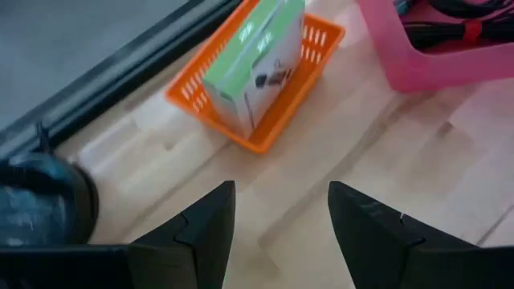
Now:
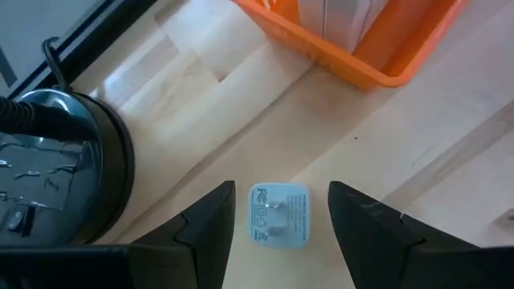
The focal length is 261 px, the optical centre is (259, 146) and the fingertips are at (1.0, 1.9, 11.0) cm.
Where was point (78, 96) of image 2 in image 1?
[59, 160]
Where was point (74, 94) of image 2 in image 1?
[56, 158]
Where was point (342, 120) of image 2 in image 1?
[247, 174]
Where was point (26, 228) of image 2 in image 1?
out of view
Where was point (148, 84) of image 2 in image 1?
[116, 152]
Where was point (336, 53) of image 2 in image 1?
[231, 134]
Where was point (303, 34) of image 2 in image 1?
[217, 126]
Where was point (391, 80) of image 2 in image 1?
[258, 148]
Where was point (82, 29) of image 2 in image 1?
[71, 113]
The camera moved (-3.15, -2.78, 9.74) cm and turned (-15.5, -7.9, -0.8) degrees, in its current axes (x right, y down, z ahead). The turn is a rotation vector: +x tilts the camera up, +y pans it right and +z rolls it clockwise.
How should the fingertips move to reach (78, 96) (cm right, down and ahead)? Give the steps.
In image 1: (59, 160)
Lens distortion: small
Without the rotation = (59, 160) rotated by (15.5, 7.9, 0.8) degrees = (108, 88)
Shift in x = 108 − 78 = 30 px
Pixels from centre = 108 − 259 = -151 px
Depth = (focal length × move right − pixels from centre × move ahead) / shift = (261 × (-3.15) − (-151) × 9.74) / 30 = (-822.15 − (-1470.74)) / 30 = 648.59 / 30 = 21.6 cm
Right of the camera ≈ -15.2 cm
Down from the camera ≈ -4.1 cm
From the fingertips = (right, down, depth) − fingertips = (-15.2, -4.1, 21.6) − (1.0, 1.9, 11.0) = (-16.2, -6.0, 10.6) cm
If I closed now, would that point be between the fingertips? no
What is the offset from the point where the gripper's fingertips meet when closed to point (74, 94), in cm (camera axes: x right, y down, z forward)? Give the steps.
In image 1: (56, 158)
Lens distortion: small
Without the rotation = (56, 158) rotated by (15.5, 7.9, 0.8) degrees = (105, 86)
Shift in x = 105 − 74 = 31 px
Pixels from centre = 105 − 259 = -154 px
Depth = (focal length × move right − pixels from centre × move ahead) / shift = (261 × (-3.15) − (-154) × 9.74) / 31 = (-822.15 − (-1499.96)) / 31 = 677.81 / 31 = 21.9 cm
Right of the camera ≈ -15.8 cm
Down from the camera ≈ -4.4 cm
From the fingertips = (right, down, depth) − fingertips = (-15.8, -4.4, 21.9) − (1.0, 1.9, 11.0) = (-16.8, -6.3, 10.9) cm
If I closed now, would that point be between the fingertips? no
